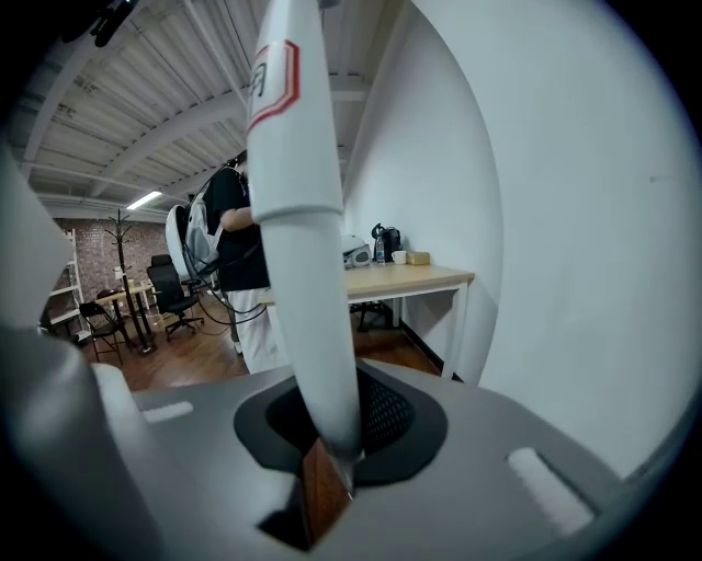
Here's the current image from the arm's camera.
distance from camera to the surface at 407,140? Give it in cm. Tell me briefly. In camera coordinates, the surface at 407,140 has a depth of 105.4 cm.
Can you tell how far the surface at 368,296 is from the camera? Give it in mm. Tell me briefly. The depth of the surface at 368,296 is 671 mm.
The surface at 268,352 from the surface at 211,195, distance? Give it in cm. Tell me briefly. Between the surface at 268,352 and the surface at 211,195, the distance is 85.7 cm.
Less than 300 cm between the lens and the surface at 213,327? yes
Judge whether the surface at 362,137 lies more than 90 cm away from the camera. yes
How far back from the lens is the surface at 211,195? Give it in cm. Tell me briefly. The estimated depth of the surface at 211,195 from the camera is 59.9 cm.
